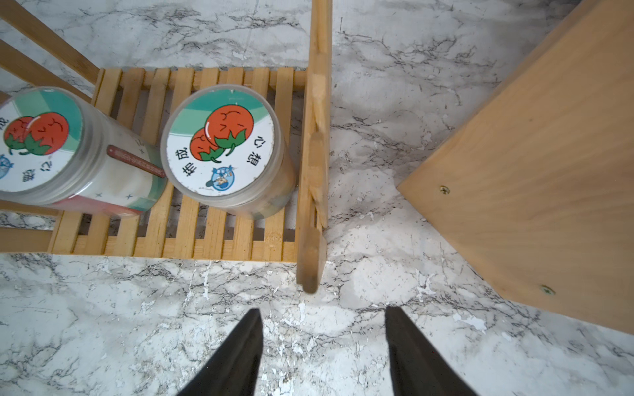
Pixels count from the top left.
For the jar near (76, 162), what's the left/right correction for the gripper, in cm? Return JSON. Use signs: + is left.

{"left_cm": 17.1}

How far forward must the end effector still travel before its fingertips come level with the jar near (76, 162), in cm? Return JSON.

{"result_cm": 8.4}

